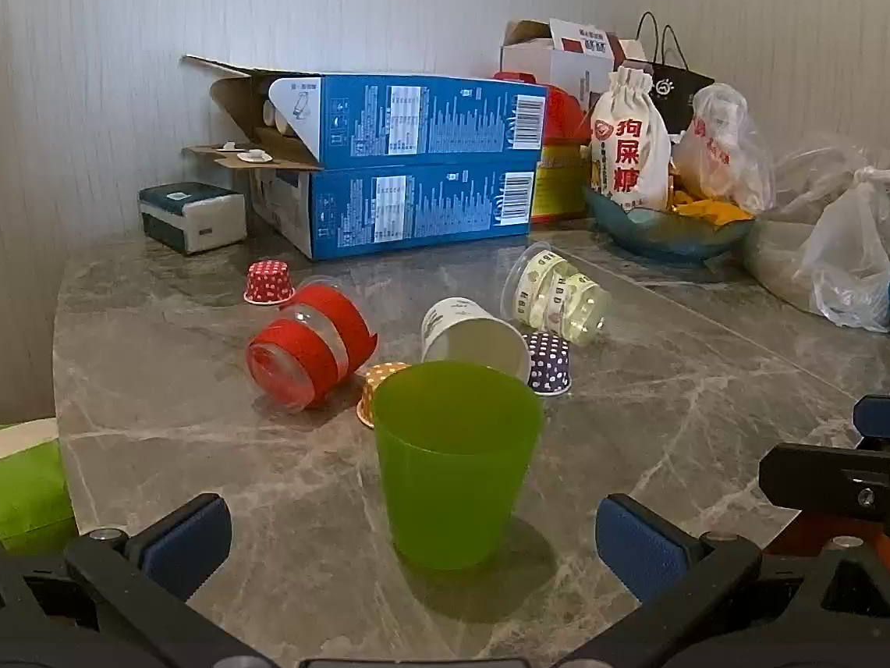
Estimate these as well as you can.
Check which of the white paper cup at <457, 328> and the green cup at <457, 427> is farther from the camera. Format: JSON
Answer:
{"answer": "white paper cup"}
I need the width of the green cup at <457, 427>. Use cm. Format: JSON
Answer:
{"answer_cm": 6.4}
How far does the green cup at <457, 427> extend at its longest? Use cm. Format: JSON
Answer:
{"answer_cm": 9.8}
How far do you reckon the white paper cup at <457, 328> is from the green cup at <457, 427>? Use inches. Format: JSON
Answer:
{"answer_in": 3.7}
